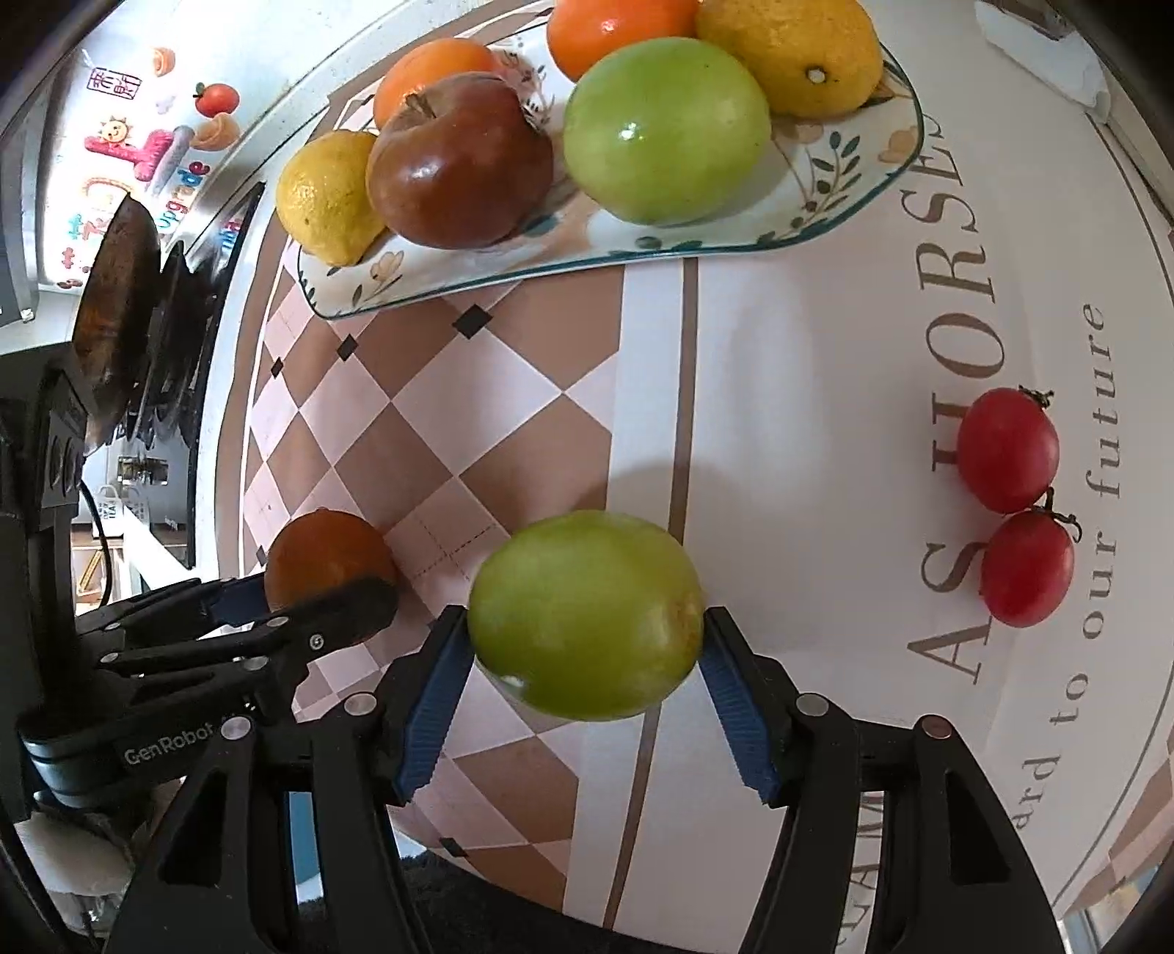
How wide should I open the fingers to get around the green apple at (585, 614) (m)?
0.054
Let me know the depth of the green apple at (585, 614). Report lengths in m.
0.088
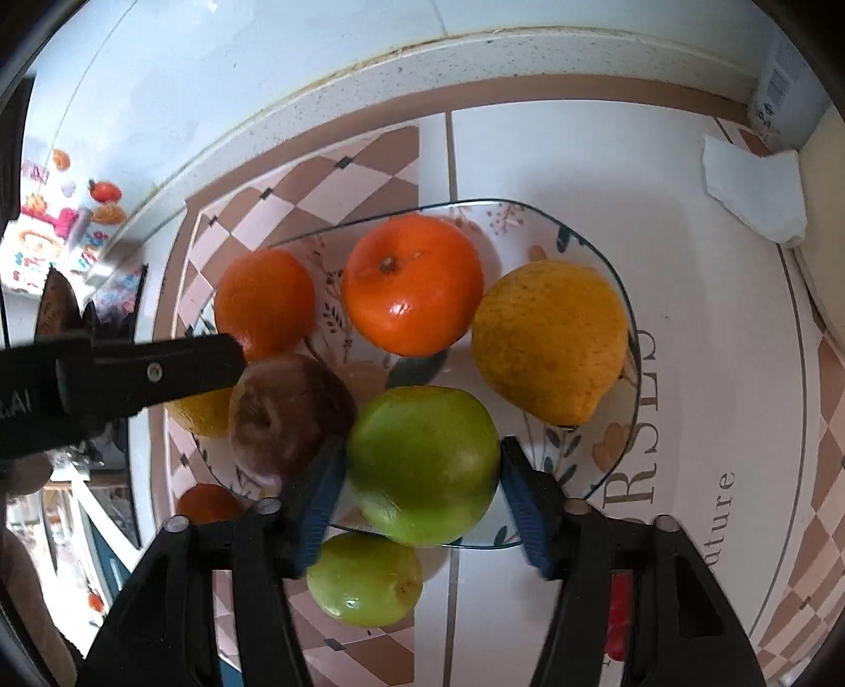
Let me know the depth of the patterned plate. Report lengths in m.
0.142
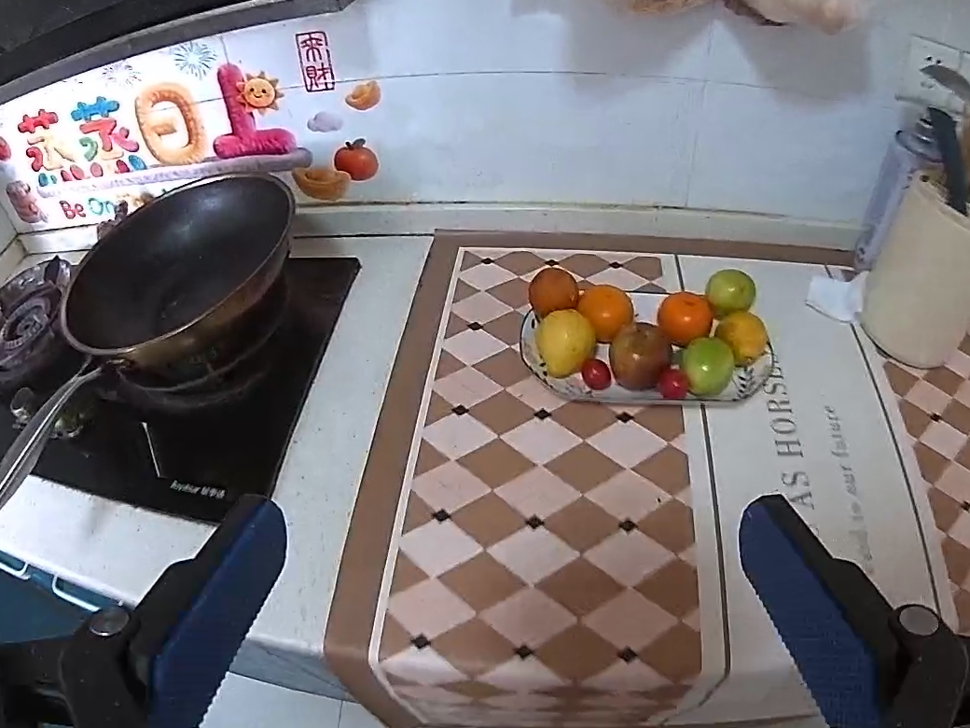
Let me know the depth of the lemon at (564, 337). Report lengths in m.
0.561
